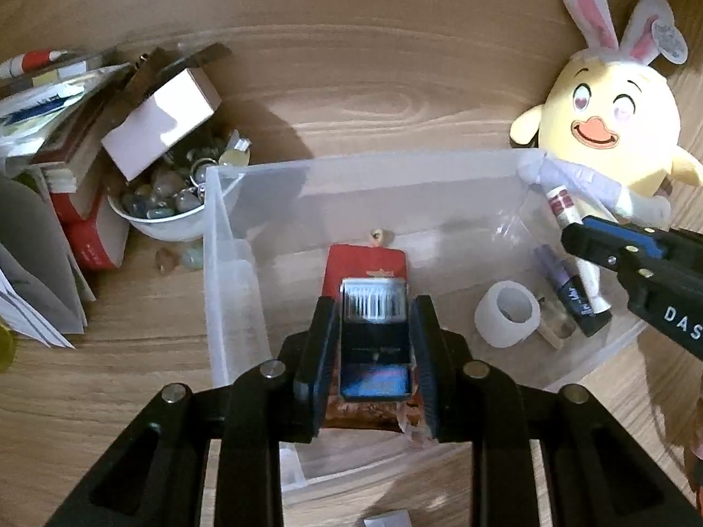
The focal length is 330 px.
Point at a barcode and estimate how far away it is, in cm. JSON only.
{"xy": [374, 338], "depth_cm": 11.5}
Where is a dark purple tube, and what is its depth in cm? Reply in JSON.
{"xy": [569, 289], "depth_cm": 21.6}
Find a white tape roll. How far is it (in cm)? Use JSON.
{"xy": [507, 314], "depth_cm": 19.7}
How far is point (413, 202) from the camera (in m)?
0.235
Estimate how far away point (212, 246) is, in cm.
13.0
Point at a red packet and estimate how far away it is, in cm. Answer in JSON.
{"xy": [366, 265], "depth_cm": 22.3}
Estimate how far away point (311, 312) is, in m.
0.201
